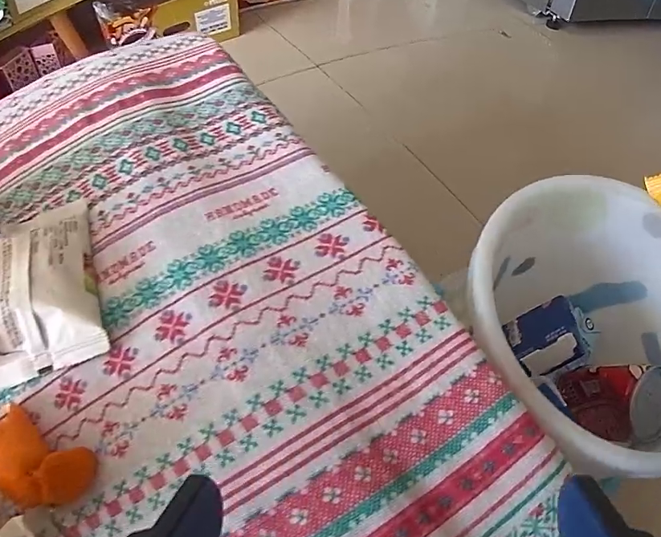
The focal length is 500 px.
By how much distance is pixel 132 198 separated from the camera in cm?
25.5

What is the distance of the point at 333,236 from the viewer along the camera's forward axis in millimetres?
245

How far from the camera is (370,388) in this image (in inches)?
7.75

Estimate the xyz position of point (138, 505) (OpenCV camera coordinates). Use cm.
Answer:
(-7.7, 8.7, 16.5)

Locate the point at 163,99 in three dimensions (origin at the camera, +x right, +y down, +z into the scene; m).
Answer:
(-0.116, -0.119, 0.315)

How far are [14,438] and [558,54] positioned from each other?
3.934 feet

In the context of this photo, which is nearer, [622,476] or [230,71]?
[622,476]

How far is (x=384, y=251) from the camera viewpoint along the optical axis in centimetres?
24.0

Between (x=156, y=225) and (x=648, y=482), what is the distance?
57.0cm

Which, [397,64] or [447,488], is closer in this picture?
[447,488]

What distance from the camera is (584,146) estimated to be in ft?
2.585

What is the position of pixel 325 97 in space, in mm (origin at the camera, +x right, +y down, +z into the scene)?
(-14, -303, 837)

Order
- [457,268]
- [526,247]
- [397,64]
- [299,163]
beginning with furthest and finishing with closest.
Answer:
[397,64]
[457,268]
[526,247]
[299,163]

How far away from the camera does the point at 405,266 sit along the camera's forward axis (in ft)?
0.771

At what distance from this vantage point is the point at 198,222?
245 mm

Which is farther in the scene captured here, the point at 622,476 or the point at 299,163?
the point at 299,163

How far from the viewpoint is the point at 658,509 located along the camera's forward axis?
42.9cm

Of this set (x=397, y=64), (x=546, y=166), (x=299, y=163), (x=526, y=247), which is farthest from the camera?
(x=397, y=64)

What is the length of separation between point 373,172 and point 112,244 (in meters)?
0.530

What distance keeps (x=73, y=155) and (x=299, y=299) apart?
0.608 ft

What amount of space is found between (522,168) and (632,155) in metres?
0.265

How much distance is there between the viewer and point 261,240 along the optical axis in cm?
24.1

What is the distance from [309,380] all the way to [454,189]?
56.7 centimetres
